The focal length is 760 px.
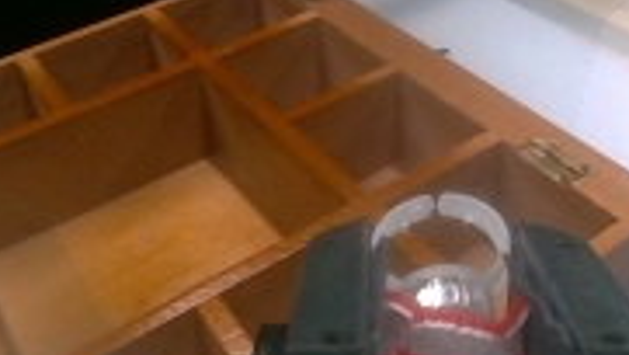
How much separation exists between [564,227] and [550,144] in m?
0.033

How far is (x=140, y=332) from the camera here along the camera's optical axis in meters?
0.224

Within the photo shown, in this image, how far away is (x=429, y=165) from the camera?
0.879 ft

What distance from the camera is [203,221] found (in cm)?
33.4

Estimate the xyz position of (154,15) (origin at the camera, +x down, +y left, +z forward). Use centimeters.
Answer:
(-7.8, 7.7, 38.2)

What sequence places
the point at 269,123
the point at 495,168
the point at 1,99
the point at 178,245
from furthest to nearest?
the point at 1,99 → the point at 178,245 → the point at 269,123 → the point at 495,168

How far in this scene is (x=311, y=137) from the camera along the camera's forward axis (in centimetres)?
31.0

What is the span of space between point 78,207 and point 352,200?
14.5 cm

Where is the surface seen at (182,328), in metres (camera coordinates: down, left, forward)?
(0.046, 0.040, 0.231)

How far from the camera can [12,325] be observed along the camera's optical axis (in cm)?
30.0

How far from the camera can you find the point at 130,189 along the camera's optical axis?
0.355 meters

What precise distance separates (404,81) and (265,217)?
83mm

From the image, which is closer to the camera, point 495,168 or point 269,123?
point 495,168

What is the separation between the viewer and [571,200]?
0.829 ft

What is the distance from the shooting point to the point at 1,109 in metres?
0.368

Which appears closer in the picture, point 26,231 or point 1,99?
point 26,231

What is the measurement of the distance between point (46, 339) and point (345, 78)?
17.4 cm
